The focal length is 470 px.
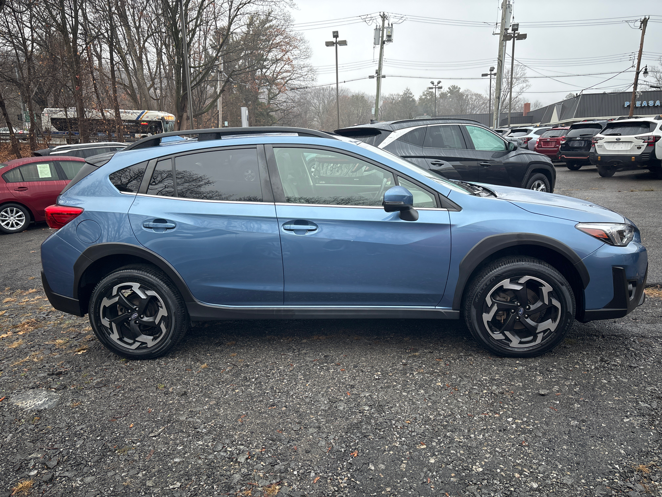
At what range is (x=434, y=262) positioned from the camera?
10.9ft

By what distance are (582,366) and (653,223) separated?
622 centimetres

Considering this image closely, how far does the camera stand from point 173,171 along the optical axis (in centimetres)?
354

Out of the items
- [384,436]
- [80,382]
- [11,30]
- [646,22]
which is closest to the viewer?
[384,436]

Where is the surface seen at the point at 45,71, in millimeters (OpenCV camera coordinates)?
(-15063, -9304, 24656)

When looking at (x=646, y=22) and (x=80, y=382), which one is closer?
(x=80, y=382)

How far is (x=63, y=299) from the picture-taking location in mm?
3586

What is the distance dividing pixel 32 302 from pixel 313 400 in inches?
151

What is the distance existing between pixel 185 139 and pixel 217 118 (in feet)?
163

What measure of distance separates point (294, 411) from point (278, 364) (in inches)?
25.1

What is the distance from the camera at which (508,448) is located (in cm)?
246

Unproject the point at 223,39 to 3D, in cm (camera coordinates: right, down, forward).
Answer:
(-678, -1311, 2942)

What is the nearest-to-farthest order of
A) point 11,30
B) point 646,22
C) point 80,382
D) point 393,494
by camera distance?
point 393,494, point 80,382, point 11,30, point 646,22

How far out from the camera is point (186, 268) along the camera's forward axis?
3.43 metres

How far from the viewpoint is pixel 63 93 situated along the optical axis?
2388 centimetres

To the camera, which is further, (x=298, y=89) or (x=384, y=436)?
(x=298, y=89)

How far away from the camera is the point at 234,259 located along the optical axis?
3.39 m

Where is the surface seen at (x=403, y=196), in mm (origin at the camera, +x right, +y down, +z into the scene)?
(495, -356, 3203)

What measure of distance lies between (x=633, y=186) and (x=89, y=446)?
14670mm

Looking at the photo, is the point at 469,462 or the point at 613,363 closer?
the point at 469,462

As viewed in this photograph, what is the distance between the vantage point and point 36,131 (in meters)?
24.7

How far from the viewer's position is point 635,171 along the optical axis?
16688 millimetres

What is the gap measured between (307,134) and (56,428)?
8.45 feet
